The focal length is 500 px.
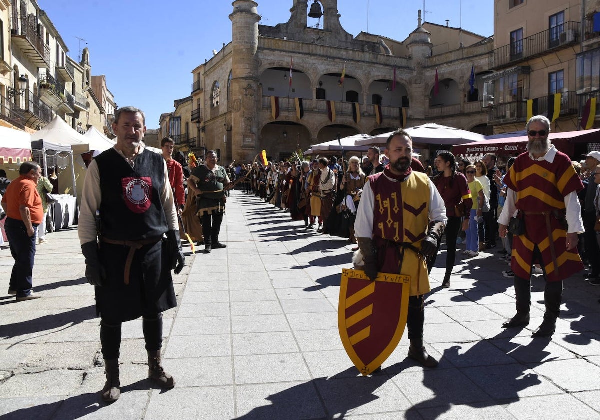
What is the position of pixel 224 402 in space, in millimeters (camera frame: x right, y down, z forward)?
(-476, 1220, 3176)

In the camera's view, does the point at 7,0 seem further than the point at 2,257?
Yes

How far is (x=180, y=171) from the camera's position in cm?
725

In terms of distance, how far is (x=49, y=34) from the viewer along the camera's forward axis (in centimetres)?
3338

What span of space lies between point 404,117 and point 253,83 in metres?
12.5

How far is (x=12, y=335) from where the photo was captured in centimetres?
453

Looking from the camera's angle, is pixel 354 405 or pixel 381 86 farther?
pixel 381 86

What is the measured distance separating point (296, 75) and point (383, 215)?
36011 millimetres

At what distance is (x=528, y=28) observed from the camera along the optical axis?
26.6 metres

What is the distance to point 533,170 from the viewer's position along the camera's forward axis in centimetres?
442

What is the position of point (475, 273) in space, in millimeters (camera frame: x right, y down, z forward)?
(2510, 911, 7164)

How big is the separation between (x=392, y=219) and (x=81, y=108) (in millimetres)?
44619

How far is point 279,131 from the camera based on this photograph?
38.0m

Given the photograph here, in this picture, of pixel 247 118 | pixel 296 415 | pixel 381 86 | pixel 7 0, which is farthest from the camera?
pixel 381 86

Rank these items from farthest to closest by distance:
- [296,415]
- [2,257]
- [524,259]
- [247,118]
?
[247,118]
[2,257]
[524,259]
[296,415]

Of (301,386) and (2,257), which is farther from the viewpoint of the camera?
(2,257)

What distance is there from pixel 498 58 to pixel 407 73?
1175 cm

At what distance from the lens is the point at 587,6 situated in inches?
874

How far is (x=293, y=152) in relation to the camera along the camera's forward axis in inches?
1474

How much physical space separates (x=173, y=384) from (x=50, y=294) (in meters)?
3.41

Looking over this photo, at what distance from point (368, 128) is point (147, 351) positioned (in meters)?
36.3

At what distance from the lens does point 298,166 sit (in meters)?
16.1

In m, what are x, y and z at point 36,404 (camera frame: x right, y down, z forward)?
(-1.67, 1.23, 3.18)
